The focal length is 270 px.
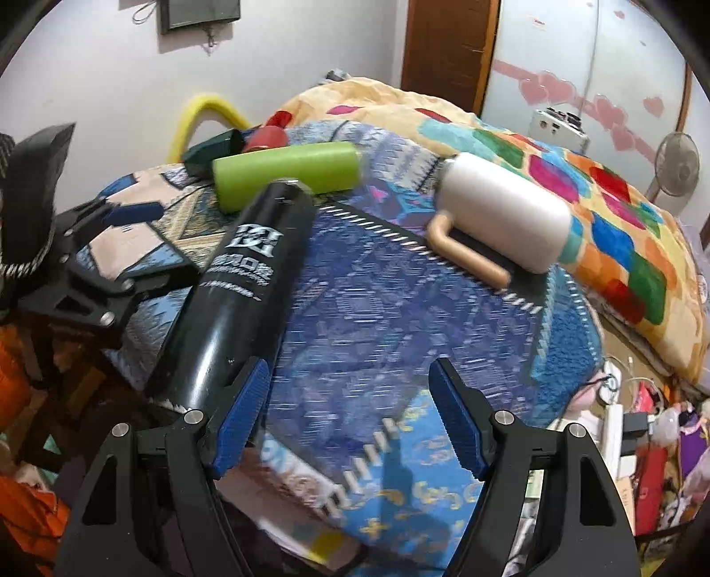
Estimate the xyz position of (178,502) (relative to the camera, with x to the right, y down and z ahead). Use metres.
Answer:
(-0.037, 0.046, 0.039)

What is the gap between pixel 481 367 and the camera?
177 mm

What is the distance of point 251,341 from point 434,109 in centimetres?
95.5

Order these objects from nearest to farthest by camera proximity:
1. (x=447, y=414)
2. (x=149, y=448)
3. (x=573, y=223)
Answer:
(x=149, y=448), (x=447, y=414), (x=573, y=223)

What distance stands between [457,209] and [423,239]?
0.153ft

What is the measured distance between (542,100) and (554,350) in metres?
1.97

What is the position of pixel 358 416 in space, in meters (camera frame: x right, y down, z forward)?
(0.007, 0.073, 0.153)

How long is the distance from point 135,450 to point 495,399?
19.8cm

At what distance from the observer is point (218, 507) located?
4.3 centimetres

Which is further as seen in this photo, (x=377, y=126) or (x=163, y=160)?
(x=163, y=160)

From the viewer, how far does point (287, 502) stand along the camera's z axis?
12.3 centimetres

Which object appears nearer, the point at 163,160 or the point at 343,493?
the point at 343,493

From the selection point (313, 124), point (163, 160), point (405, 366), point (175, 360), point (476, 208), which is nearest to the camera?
point (175, 360)

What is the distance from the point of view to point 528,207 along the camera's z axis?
0.646 ft

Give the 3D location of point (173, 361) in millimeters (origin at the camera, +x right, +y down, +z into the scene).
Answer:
(-81, 31, 107)

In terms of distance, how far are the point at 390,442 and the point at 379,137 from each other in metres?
0.54

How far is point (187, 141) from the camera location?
104.2 centimetres

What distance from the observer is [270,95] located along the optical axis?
127.3 cm

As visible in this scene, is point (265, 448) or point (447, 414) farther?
point (265, 448)

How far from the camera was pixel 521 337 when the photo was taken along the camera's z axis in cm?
19.2

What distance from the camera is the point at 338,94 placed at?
0.68 m

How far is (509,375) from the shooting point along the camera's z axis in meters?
0.17

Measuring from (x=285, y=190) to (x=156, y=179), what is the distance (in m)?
0.32
